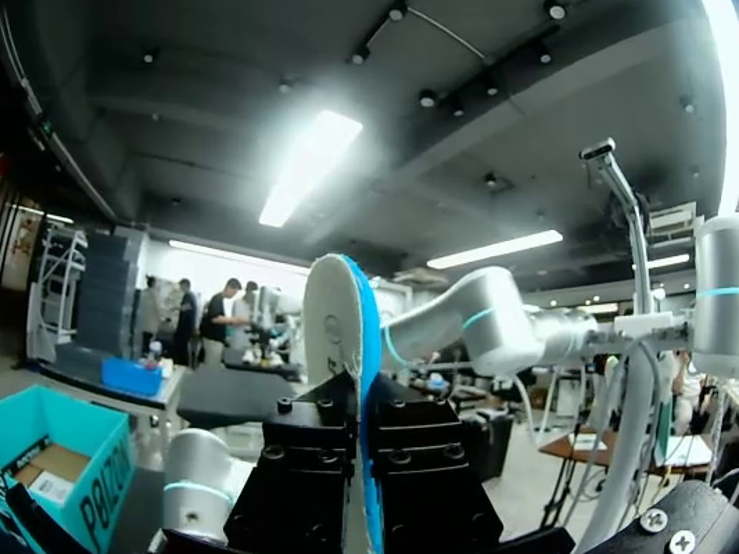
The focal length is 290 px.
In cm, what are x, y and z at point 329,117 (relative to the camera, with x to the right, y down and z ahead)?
(-24.2, -98.4, 160.1)

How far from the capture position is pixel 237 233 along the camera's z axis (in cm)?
545.5

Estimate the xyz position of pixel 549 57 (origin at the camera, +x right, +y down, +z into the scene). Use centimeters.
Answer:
(123.4, -146.4, 126.5)

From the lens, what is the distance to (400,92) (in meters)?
2.206

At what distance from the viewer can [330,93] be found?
2281mm

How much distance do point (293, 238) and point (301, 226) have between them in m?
0.740

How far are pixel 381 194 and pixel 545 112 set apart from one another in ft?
7.730

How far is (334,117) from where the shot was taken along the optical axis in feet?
5.242

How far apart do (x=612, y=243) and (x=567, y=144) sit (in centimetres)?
266.6

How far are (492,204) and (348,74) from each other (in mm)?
2806

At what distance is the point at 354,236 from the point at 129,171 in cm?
442.5

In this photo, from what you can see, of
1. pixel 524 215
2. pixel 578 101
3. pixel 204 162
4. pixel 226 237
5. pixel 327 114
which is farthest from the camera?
pixel 226 237

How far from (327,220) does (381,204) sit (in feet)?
3.200

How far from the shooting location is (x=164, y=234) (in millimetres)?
4889

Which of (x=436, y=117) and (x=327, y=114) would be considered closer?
(x=327, y=114)

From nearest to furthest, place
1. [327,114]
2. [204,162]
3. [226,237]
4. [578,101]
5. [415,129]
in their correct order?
1. [327,114]
2. [578,101]
3. [415,129]
4. [204,162]
5. [226,237]

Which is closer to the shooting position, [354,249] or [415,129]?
[415,129]

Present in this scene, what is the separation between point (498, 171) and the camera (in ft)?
10.335

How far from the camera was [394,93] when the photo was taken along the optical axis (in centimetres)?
222.9

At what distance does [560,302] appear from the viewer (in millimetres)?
5804

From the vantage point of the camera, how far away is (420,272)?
570.4cm

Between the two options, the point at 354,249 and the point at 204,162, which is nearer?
the point at 204,162

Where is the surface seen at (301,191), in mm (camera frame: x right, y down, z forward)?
(-611, -770, 2526)
